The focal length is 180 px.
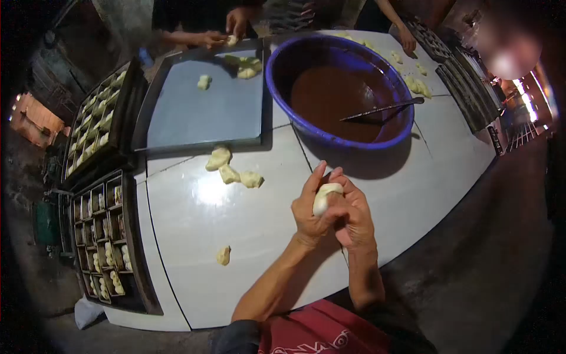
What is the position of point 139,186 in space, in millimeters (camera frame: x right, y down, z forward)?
(-467, 28, 454)

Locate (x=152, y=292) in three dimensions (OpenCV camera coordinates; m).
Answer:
(-0.405, 0.352, 0.365)

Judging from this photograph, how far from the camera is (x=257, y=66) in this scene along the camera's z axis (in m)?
0.55

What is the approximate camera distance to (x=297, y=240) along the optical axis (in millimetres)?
309

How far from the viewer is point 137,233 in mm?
413

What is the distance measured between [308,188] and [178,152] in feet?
1.42

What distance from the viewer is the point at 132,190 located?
446 mm

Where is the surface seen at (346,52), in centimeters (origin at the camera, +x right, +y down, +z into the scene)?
(22.1, -44.0, 49.1)

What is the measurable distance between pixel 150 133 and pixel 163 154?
11.4 cm

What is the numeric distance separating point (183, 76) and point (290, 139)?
1.703ft

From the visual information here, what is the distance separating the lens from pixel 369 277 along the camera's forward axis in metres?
0.29

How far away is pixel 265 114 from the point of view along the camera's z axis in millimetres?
500

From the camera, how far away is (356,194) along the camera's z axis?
0.890 feet

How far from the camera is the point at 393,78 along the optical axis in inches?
17.41

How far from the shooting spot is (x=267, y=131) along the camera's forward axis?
1.656 ft
